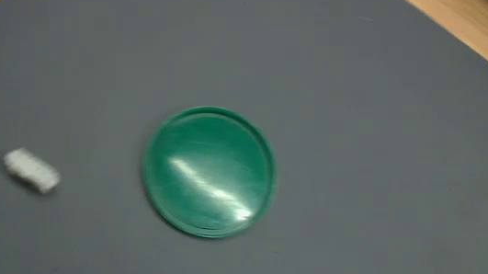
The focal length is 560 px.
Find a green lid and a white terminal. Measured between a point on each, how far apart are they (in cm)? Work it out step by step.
Green lid: at (209, 171), depth ≈ 36.9 cm
White terminal: at (29, 169), depth ≈ 33.8 cm
Gap across the image ≈ 10.7 cm
Depth gap = 36.9 - 33.8 = 3.1 cm
Distance = √(gap across the image² + depth gap²) = √(10.7² + 3.1²) = 11.1 cm
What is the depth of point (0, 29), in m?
0.372
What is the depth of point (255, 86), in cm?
39.3
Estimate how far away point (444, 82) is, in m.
0.422
